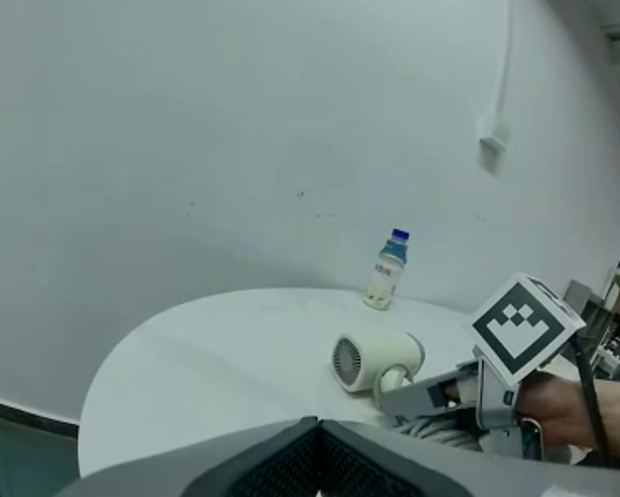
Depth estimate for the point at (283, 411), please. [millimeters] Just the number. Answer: 227
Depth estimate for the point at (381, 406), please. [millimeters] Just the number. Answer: 237
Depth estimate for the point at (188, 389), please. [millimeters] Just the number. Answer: 222
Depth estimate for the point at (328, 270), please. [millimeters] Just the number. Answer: 672
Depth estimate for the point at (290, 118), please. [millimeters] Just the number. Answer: 572
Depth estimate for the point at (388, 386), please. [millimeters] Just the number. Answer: 249
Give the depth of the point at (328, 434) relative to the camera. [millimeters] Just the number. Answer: 84
